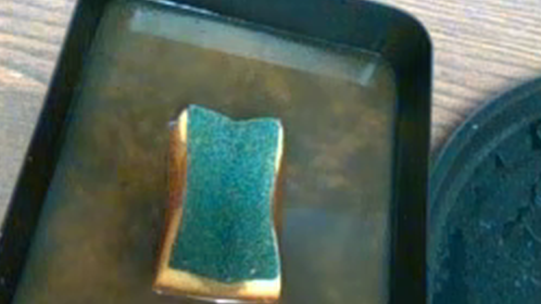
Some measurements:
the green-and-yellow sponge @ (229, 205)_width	5 cm.
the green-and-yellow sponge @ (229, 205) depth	32 cm.
